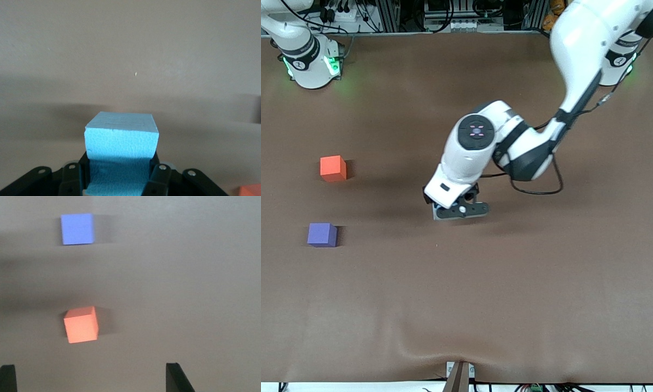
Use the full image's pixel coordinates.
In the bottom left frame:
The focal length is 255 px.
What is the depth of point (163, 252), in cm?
57.6
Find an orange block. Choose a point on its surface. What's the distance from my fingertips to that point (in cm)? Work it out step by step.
Where the fingertips would meet: at (91, 367), depth ≈ 16.4 cm
Orange block: at (81, 325), depth ≈ 55.8 cm
Ahead = object depth − fingertip depth = 55.8 − 16.4 = 39.4 cm
Right of the fingertips ≈ -4.8 cm
Down from the fingertips ≈ 5.0 cm
Total distance = √(ahead² + right² + down²) = √(39.4² + (-4.8)² + 5.0²) = 40.0 cm
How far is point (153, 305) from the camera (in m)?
0.60
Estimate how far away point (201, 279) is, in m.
0.59
